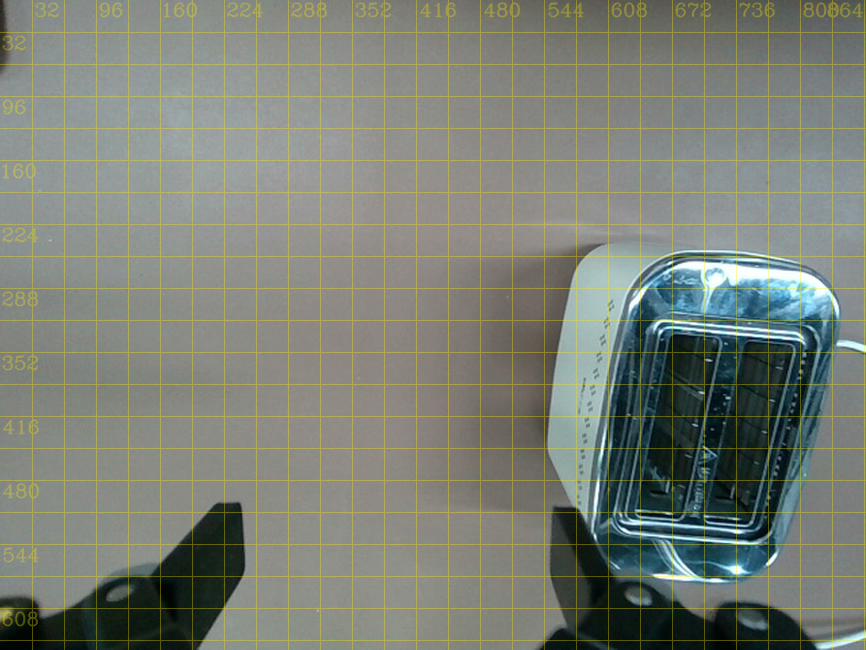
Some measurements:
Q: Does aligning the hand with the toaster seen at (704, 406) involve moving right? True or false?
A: True
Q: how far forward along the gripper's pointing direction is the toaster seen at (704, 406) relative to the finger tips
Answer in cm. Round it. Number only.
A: 20
